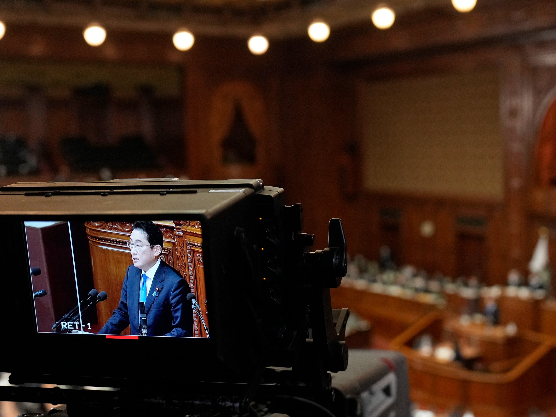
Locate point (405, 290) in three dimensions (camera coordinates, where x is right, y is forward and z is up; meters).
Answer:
(2.10, 12.12, -1.35)

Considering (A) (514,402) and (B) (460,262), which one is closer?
(A) (514,402)

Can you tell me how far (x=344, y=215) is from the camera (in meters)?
15.1

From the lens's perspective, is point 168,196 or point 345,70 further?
point 345,70

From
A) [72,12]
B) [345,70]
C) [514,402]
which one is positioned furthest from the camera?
[345,70]

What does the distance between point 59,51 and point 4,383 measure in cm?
671

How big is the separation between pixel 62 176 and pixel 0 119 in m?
2.01

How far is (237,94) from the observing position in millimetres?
14610

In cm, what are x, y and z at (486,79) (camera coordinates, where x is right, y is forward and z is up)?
(354, 1250, 219)

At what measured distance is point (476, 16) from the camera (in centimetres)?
1147

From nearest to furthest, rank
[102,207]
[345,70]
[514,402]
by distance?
[102,207] → [514,402] → [345,70]

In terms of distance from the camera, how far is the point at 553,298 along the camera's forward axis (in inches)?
436

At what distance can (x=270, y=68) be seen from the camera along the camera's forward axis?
48.8 feet

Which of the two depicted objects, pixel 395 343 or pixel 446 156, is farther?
pixel 446 156

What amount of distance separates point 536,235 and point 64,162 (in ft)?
27.3

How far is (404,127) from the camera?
14127 mm

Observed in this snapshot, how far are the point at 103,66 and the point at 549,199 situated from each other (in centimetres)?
853

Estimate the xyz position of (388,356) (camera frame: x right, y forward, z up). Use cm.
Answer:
(36, 243, -49)

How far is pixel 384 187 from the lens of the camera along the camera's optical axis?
1469 cm

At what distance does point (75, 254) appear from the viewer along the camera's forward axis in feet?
5.36

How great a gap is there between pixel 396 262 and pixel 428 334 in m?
3.54

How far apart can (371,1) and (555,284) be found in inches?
215

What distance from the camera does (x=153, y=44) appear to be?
1346 centimetres
